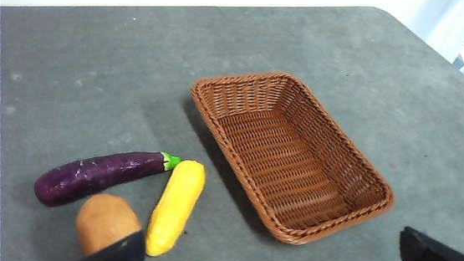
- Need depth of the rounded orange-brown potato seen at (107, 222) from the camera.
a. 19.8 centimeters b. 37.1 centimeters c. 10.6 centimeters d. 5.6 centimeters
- b. 37.1 centimeters
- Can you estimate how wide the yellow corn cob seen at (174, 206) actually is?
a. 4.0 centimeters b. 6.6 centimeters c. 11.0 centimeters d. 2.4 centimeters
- a. 4.0 centimeters
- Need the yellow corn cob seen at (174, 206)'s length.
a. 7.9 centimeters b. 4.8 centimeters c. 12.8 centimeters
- c. 12.8 centimeters
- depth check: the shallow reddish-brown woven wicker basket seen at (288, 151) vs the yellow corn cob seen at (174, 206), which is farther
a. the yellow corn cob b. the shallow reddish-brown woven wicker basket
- b. the shallow reddish-brown woven wicker basket
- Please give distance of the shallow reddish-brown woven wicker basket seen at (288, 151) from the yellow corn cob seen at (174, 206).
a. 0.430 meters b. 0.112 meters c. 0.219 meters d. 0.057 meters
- c. 0.219 meters
